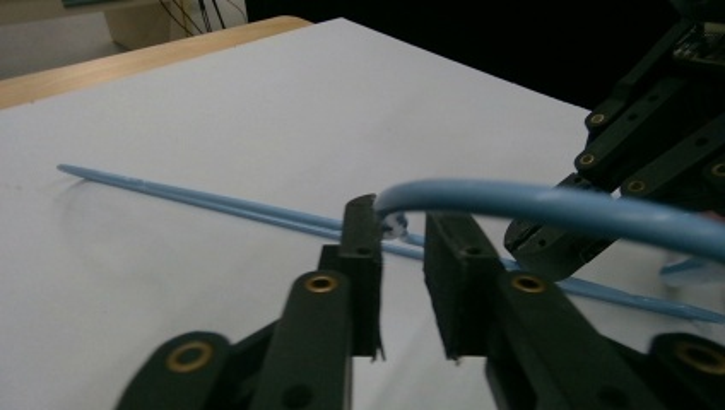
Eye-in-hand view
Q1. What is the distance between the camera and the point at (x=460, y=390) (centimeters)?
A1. Depth: 17.2 centimeters.

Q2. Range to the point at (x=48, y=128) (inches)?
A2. Somewhere near 10.6 inches.

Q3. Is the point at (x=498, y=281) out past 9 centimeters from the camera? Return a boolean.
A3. False

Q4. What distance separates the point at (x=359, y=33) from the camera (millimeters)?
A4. Roughly 502 millimeters from the viewpoint.

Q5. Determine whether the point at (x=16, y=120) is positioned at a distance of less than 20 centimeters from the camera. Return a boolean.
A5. False

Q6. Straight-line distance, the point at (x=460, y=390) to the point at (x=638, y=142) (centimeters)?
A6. Looks like 13.0 centimeters.

